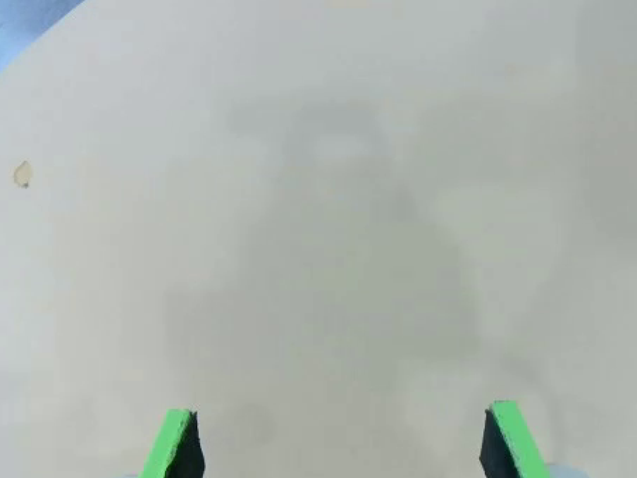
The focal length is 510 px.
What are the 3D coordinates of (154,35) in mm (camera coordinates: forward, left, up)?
(303, 107, 132)

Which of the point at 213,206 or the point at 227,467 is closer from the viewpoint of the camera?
the point at 227,467

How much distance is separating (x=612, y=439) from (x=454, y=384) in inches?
3.59

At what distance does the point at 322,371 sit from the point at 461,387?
69 mm

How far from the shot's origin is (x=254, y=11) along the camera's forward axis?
294 millimetres

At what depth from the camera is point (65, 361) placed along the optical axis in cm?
26.9

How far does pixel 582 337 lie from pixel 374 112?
161 mm

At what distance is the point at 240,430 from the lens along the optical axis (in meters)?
0.246

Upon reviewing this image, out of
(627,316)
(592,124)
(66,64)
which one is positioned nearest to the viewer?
(627,316)

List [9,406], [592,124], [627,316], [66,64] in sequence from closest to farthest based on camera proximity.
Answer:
[627,316], [592,124], [9,406], [66,64]

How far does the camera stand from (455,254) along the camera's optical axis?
0.247 metres

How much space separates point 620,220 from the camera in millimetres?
237

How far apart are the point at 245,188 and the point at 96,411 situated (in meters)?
0.152

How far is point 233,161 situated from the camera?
275 mm

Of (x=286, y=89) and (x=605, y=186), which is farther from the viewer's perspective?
(x=286, y=89)

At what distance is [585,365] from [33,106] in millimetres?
377

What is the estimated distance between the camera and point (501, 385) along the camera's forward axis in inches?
9.12

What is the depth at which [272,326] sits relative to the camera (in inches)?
10.01

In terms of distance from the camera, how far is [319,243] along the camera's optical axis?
259 mm

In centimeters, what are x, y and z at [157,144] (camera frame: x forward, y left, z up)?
(28.5, 9.4, 5.6)

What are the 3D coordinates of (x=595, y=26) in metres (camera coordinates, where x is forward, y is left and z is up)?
(0.260, -0.165, 0.133)

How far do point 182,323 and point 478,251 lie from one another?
0.517 feet

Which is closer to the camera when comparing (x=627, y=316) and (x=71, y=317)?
(x=627, y=316)
